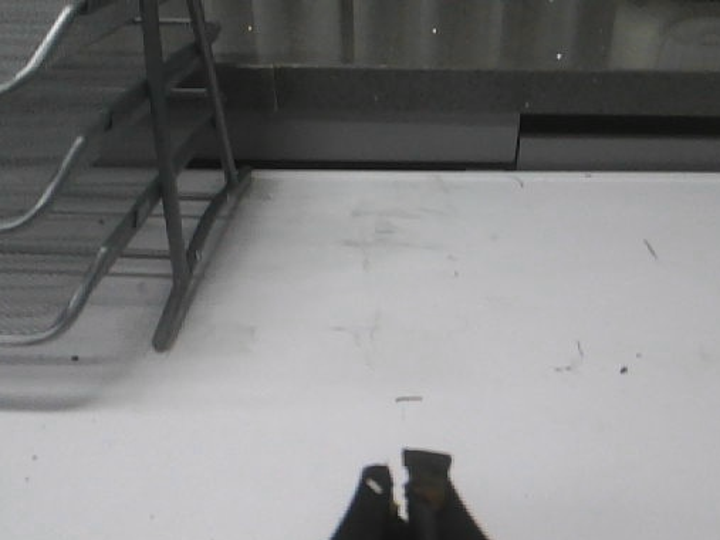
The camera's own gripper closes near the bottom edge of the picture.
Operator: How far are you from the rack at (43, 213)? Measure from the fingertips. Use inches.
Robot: 11.4 in
